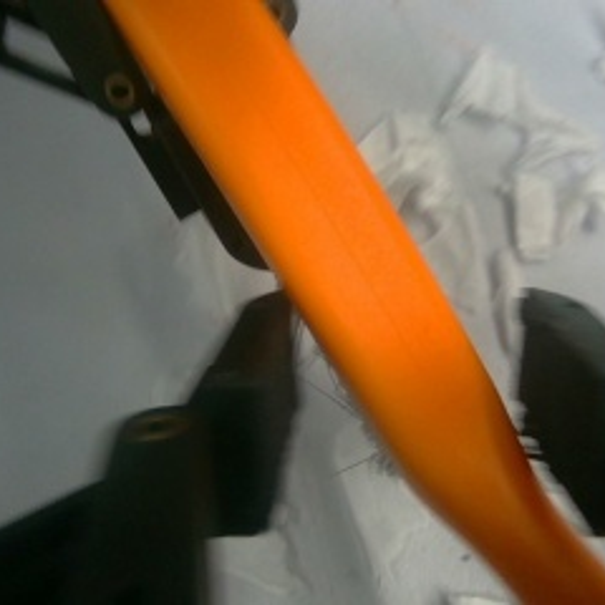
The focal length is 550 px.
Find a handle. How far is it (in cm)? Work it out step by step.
Pixel: (356, 291)
Opposite edges: (316, 336), (427, 266)
Span in the image = sqrt((427 - 316)**2 + (336 - 266)**2) = 131 px
True span ~ 1.9 cm
Distance = focal length * true span / span in the image = 550 * 1.9 / 131 = 8.0 cm
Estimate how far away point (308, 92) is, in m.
0.076
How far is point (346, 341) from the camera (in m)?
0.080
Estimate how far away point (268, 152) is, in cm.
7.6
